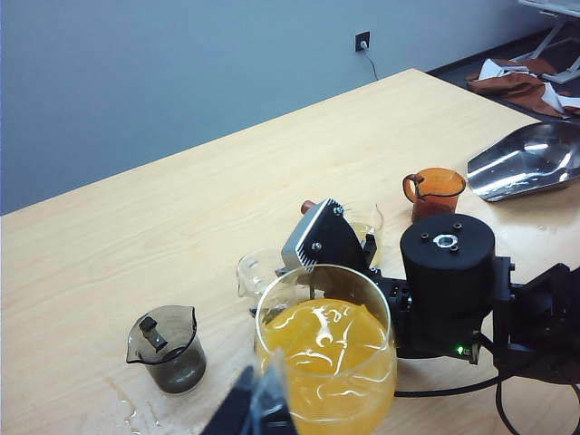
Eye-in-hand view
The spot at (561,104) further away than the spot at (507,178)? Return JSON.
Answer: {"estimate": true}
Has the spot at (453,334) got more than 0.54 metres of space between it and the camera? Return JSON.
Answer: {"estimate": false}
Say the depth of the spot at (135,146). Report lengths in metres. Return JSON.
Answer: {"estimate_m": 1.76}
How much distance separates the camera from the spot at (426,272) (metres)? Return JSON.
Answer: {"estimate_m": 0.27}
Range to the spot at (216,120) (metres)? Return JSON.
Answer: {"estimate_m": 1.93}
Could you work out the distance between the spot at (426,272) and the spot at (216,120) (metres)? Return JSON.
Answer: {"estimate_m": 1.79}
